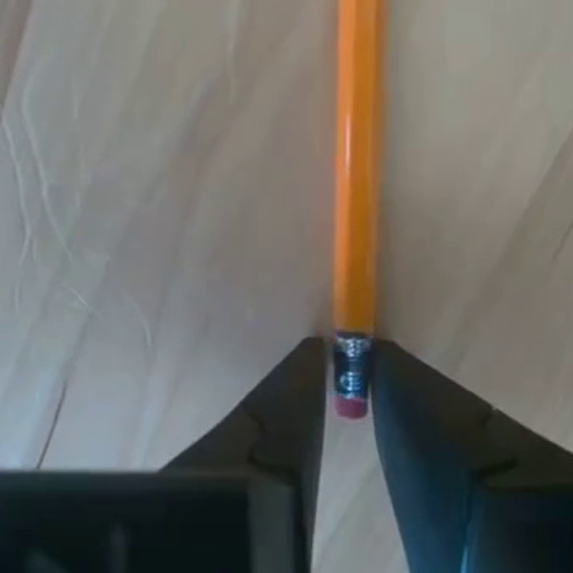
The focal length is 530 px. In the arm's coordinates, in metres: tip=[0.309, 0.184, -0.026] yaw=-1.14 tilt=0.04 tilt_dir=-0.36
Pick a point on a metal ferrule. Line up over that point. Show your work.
Metal ferrule: pixel (350, 354)
Where the gripper would land: (347, 384)
Error right in the picture ≈ -0.002 m
Error up in the picture ≈ 0.013 m
Picture right, in the arm's axes = (cos(yaw), sin(yaw)) = (cos(-1.14), sin(-1.14)) = (0.418, -0.909)
Picture up, in the arm's axes = (-sin(yaw), cos(yaw)) = (0.909, 0.418)
Move = error right · picture right + error up · picture up = -0.002 · (0.418, -0.909) + 0.013 · (0.909, 0.418) = (0.011, 0.007) m
Target = tip + move = (0.309, 0.184) + (0.011, 0.007) = (0.320, 0.191) m
Length of the move = √(0.011² + 0.007²) = 0.013 m
Lined up already (within 0.02 m)? 0.013 < 0.02, so yes
